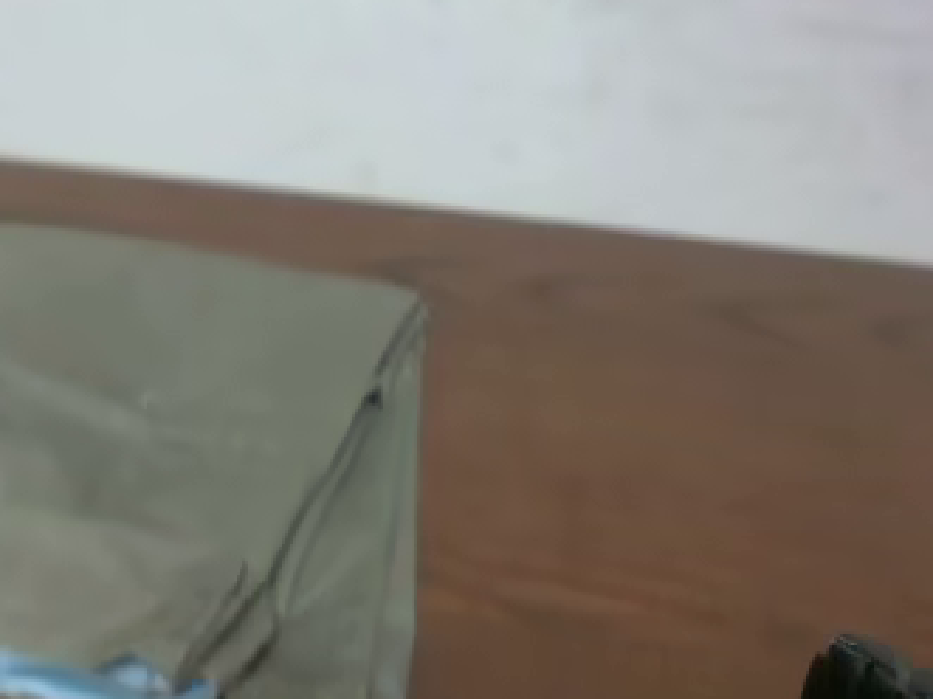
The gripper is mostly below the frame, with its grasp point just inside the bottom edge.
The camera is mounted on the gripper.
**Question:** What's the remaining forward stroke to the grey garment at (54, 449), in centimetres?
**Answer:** 21.1 centimetres

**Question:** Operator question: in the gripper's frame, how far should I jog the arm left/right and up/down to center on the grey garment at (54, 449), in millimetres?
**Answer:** Left 116 millimetres, down 100 millimetres

